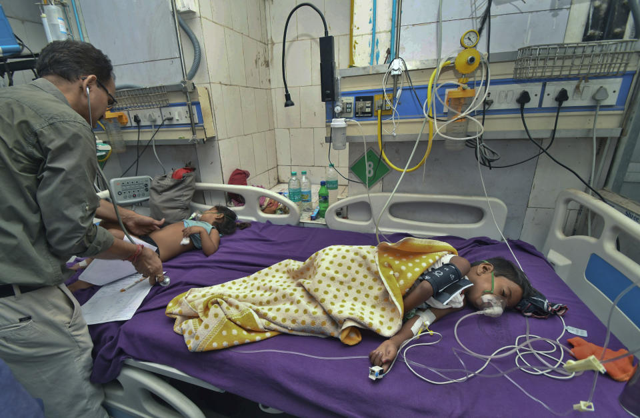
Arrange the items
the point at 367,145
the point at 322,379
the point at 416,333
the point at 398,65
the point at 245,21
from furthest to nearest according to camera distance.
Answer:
the point at 245,21 > the point at 367,145 > the point at 398,65 > the point at 416,333 > the point at 322,379

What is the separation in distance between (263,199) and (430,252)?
1532 mm

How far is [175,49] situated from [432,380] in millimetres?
2475

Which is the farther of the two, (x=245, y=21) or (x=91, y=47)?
(x=245, y=21)

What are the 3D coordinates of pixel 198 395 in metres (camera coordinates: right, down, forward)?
(-0.64, 0.98, 1.51)

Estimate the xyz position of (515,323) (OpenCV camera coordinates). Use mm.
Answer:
(804, 473, 1186)

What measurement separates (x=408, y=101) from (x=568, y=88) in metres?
0.79

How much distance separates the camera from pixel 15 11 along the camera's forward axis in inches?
85.2

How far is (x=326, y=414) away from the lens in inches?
37.9

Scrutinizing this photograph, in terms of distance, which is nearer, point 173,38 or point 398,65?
point 398,65

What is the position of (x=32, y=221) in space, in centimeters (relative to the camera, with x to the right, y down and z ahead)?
(-96, 4, 96)

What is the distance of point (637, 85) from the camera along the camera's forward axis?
1.41 m

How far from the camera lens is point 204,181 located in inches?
94.0

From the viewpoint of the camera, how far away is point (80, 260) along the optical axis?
183 centimetres

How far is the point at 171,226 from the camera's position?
1959mm

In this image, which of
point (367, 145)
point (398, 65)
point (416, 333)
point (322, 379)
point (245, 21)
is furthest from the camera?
point (245, 21)

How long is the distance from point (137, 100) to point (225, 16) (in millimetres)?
947

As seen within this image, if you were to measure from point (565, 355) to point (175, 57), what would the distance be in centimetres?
272

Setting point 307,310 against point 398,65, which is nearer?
point 307,310

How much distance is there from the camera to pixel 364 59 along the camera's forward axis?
1853 mm

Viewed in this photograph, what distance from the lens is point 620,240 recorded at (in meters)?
1.52

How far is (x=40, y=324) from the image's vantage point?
1040 mm

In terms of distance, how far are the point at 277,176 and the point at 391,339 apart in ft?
8.20
